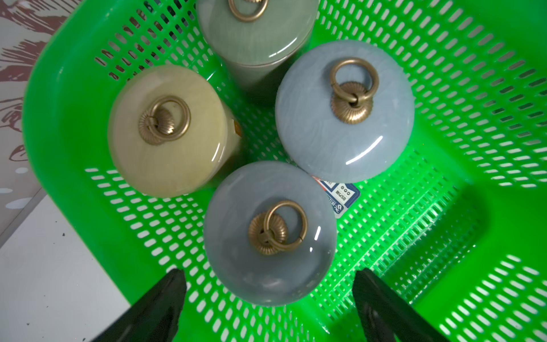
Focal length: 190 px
- Measure the sideways offset of the bright green basket seen at (x=74, y=118) from the jaws. Answer in inches. Tell me briefly.
- Something like 5.5 inches left.
- How much more forward travel do the fingers need to be level with the dark grey canister seen at (x=269, y=233) (inches)? Tell me briefly.
- 0.5 inches.
- How far in front of the end effector tip, along its axis, is the bright green basket seen at (x=74, y=118) (inches)? Tell me briefly.
- Close to 2.9 inches.
- how far to strafe and how far to raise or lower to aim at the dark grey canister seen at (x=269, y=233)
Answer in inches. Tell me briefly.
- Shift it 0.0 inches left and 0.5 inches up.
- In the wrist camera, up or down from the end effector centerline, how far is the bright green basket seen at (x=74, y=118) (inches)? Tell me briefly.
- That's 2.2 inches up, gripper frame.
